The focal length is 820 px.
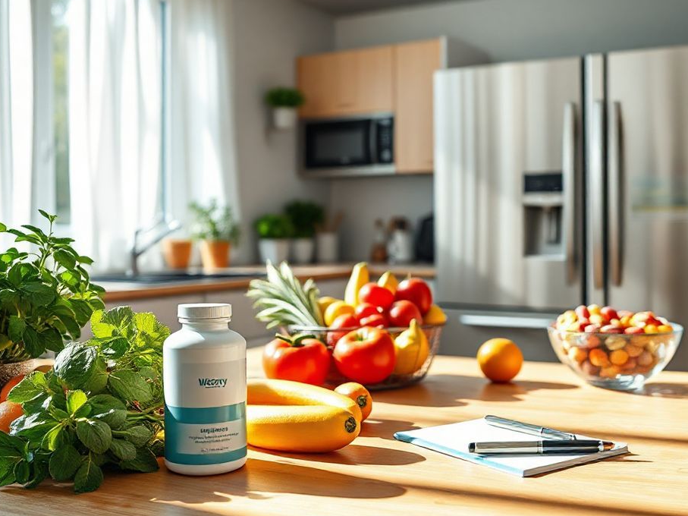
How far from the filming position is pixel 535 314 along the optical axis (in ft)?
11.7

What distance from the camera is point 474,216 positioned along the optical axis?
3.74m

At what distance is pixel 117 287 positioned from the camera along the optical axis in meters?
2.89

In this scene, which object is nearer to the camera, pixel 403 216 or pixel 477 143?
pixel 477 143

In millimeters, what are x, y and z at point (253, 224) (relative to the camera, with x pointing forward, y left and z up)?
(4462, 486, 182)

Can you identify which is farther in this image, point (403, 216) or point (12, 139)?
point (403, 216)

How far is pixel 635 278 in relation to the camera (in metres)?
3.33

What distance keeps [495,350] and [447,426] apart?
0.38 meters

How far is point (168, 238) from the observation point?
12.8ft

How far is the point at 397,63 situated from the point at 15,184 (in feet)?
6.61

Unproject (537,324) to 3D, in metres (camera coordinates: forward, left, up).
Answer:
(3.50, -0.83, -0.29)

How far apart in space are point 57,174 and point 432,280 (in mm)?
1755

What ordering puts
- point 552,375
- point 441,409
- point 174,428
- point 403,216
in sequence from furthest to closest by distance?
1. point 403,216
2. point 552,375
3. point 441,409
4. point 174,428

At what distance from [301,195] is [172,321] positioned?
196cm

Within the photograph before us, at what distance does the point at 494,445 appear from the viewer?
1.03 metres

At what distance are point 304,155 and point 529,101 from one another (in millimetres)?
1533

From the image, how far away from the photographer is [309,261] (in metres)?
4.57

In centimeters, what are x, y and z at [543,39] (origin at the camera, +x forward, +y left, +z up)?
(434, -107, 117)

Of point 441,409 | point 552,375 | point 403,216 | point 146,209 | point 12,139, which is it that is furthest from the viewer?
point 403,216

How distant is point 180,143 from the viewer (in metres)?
3.96

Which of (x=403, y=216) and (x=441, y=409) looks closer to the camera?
(x=441, y=409)

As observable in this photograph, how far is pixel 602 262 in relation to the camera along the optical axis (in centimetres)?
339

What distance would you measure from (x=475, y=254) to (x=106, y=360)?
2.89 metres
